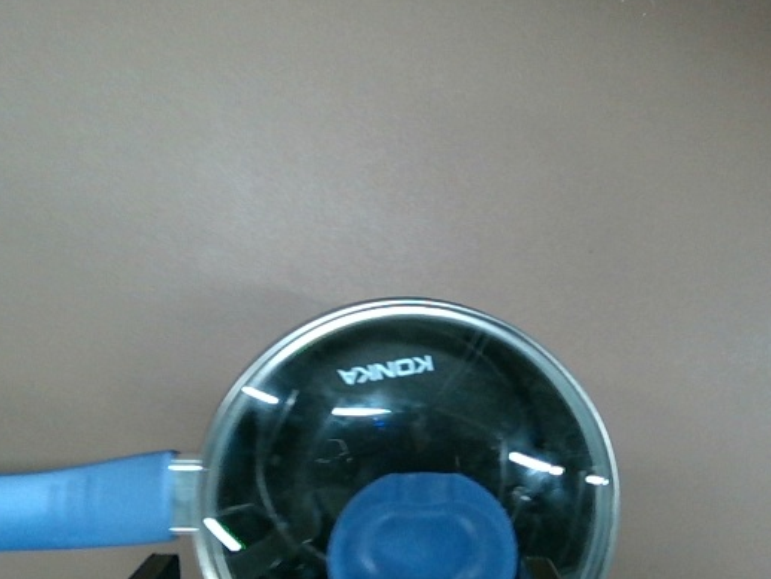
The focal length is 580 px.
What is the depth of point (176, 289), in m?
0.308
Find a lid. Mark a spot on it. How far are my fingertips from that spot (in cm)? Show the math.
Where the fingertips would meet: at (352, 568), depth ~ 16.4 cm
Lid: at (424, 395), depth ~ 22.1 cm
Ahead = object depth - fingertip depth = 22.1 - 16.4 = 5.7 cm
Right of the fingertips ~ 2.4 cm
Down from the fingertips ~ -4.5 cm
Straight-line distance = sqrt(ahead**2 + right**2 + down**2) = sqrt(5.7**2 + 2.4**2 + (-4.5)**2) = 7.6 cm
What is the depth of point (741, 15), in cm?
31.5
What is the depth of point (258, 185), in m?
0.308
